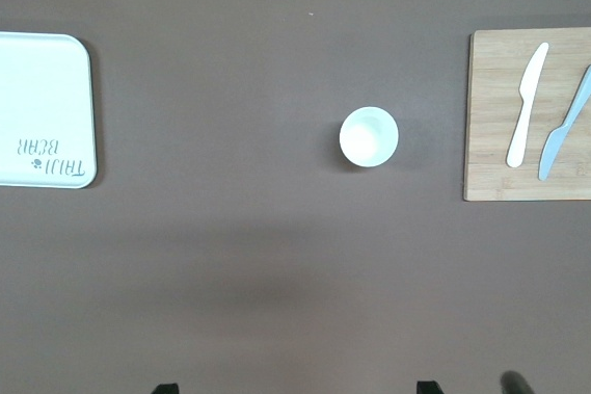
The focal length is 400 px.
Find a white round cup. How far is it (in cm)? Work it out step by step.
Location: (369, 131)
Endpoints: (369, 107), (369, 166)
Size in pixels = 166 - 107 = 59 px
Physical size: about 7.8 cm
Distance = focal length * physical size / size in pixels = 400 * 7.8 / 59 = 52.9 cm
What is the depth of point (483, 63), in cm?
56.6
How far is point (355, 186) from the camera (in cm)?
61.1
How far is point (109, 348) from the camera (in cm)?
66.8
